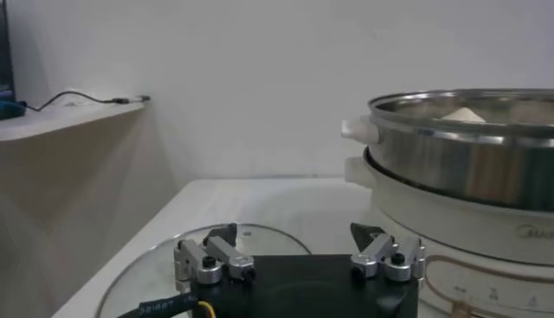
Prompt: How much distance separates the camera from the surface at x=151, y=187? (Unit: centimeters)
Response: About 79.6 cm.

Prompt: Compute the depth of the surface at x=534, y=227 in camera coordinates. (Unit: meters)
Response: About 0.242 m.

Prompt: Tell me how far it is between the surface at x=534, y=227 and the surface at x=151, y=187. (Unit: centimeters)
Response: About 79.7 cm.

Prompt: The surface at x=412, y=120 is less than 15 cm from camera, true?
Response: No.

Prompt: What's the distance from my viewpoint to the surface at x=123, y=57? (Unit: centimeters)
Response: About 68.5 cm.

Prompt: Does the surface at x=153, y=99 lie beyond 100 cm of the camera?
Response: No.

